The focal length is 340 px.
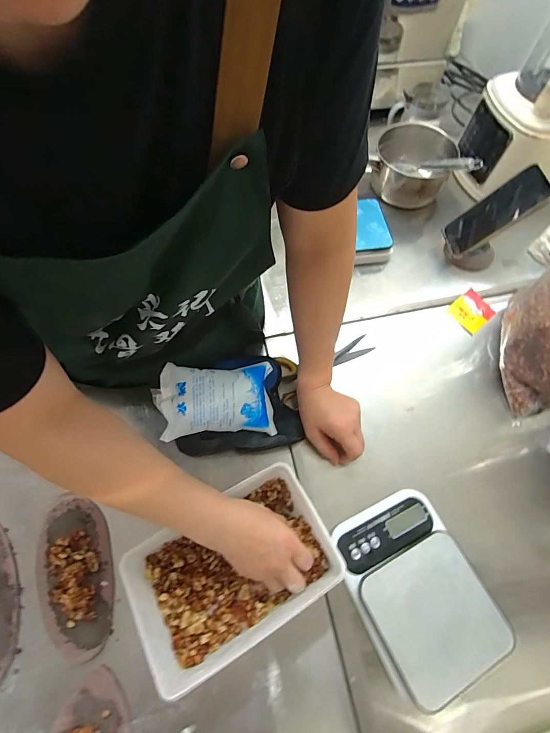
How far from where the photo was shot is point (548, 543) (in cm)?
44.8

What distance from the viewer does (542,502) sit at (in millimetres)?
480

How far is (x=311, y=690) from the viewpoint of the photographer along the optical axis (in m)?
0.381

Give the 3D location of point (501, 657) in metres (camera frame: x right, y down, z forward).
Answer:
(0.248, 0.319, 0.362)

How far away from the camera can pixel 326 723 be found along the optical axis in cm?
36.7

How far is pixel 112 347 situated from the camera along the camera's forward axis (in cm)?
36.1

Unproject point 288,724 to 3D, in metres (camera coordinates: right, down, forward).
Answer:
(0.015, 0.396, 0.368)

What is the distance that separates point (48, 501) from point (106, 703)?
25.1cm

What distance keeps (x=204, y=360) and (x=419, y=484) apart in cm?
35.7

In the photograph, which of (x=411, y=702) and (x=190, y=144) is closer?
(x=190, y=144)

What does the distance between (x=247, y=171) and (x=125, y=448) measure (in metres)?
0.264

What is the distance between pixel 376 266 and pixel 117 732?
75.2 cm

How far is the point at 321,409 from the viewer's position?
0.461 metres

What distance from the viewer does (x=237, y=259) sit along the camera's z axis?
1.005 ft

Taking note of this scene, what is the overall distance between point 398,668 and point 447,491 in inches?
8.60

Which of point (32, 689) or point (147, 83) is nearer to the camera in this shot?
point (147, 83)

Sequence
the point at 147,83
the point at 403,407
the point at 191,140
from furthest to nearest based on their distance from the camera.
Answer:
the point at 403,407
the point at 191,140
the point at 147,83

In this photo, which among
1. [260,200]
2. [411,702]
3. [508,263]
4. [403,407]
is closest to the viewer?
[260,200]

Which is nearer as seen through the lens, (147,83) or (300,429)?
(147,83)

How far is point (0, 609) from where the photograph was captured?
409mm

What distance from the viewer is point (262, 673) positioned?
1.267 ft

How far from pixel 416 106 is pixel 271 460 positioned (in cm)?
77.3

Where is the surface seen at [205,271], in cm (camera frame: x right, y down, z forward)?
(-5.8, -8.0, 29.3)
